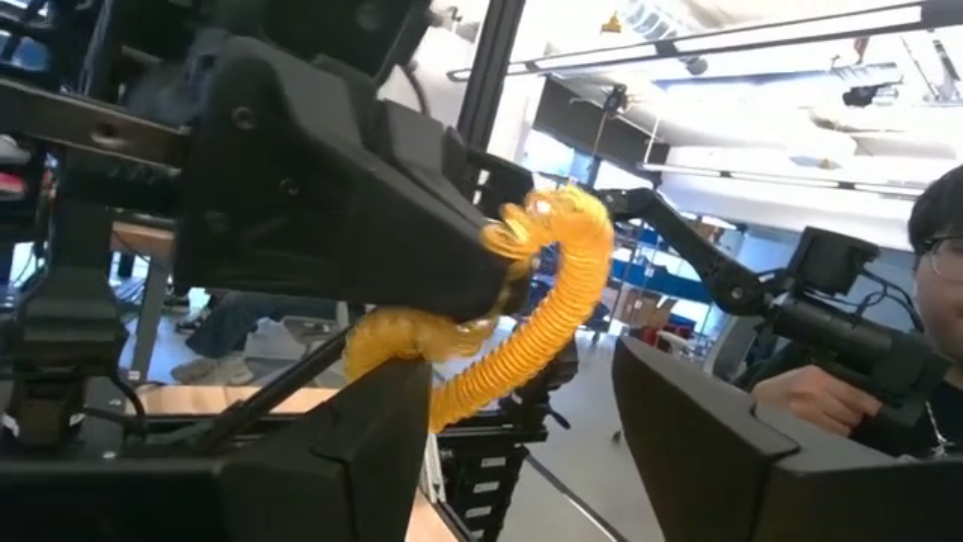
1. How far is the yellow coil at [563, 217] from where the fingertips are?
That's about 0.03 m.
